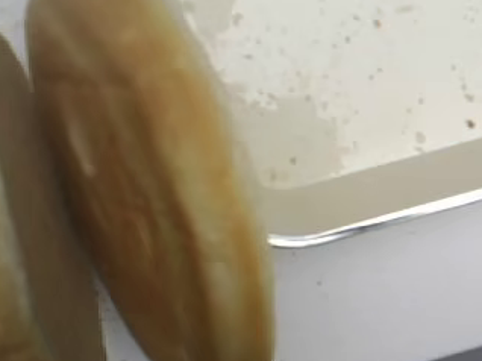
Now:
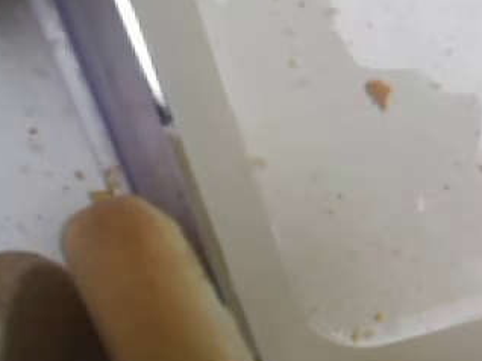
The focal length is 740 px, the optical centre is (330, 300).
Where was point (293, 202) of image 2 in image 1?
[220, 46]
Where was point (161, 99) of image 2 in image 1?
out of view
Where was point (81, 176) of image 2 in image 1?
hidden
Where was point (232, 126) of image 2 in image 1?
out of view
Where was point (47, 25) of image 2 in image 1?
out of view
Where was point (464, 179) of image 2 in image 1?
[363, 33]
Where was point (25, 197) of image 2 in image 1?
out of view
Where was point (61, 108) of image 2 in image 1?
out of view
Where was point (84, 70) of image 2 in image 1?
out of view
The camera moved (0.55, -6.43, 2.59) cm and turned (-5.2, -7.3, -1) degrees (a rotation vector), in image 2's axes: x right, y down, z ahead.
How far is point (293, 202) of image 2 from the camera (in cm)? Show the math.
Match in image 1: (220, 46)
Lens distortion: small
With the camera's turn undone = (220, 46) rotated by (5.2, 7.3, 1) degrees = (318, -30)
Disparity in y = -30 - 202 = -232 px
Pixels from centre = -30 - 300 = -330 px
Depth = (focal length · move down - pixels from centre · move ahead) / disparity = (740 · (-6.43) - (-330) · 2.59) / (-232) = (-4758.2 - (-854.7)) / (-232) = -3903.5 / (-232) = 16.8 cm
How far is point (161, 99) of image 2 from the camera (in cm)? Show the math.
Match in image 1: out of view, so can't triangulate
Depth by eye ≈ 13.6 cm
